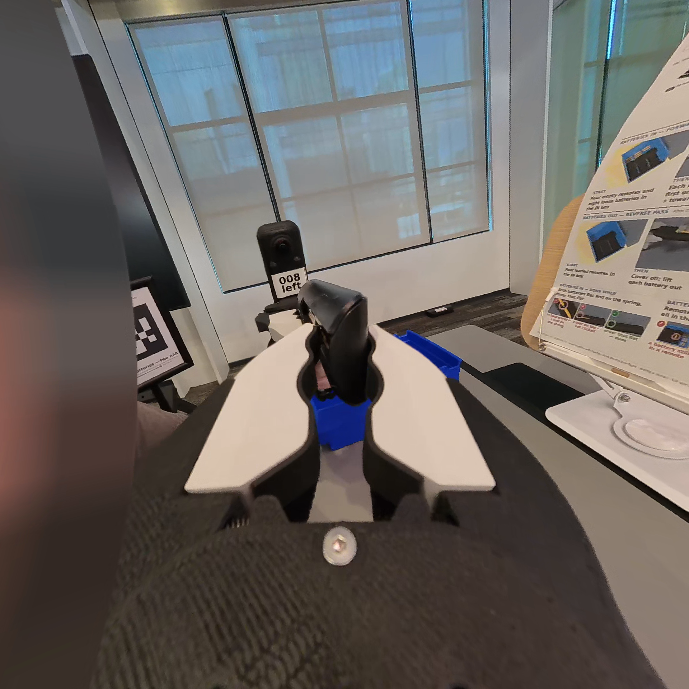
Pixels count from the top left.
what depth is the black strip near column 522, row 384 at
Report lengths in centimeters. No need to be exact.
59

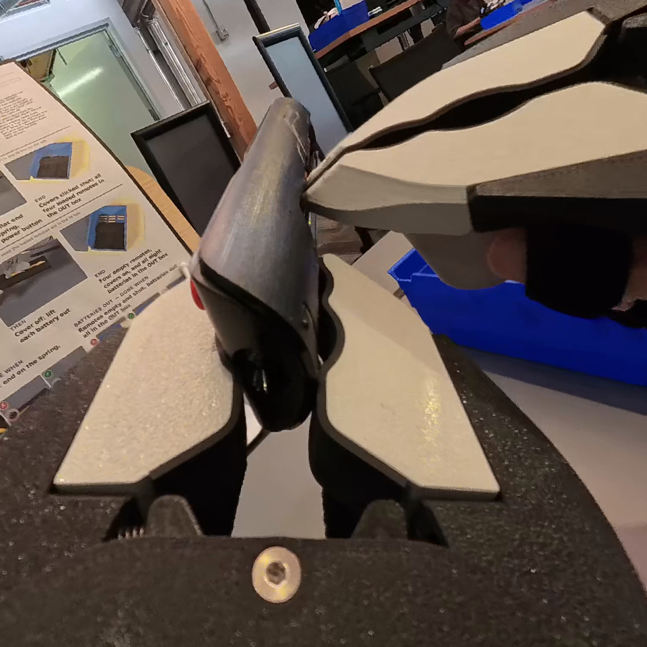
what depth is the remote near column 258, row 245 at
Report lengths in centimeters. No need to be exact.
8

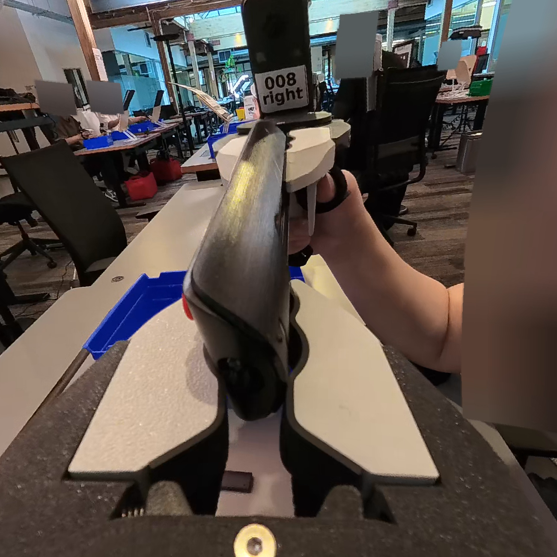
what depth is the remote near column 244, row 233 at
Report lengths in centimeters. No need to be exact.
9

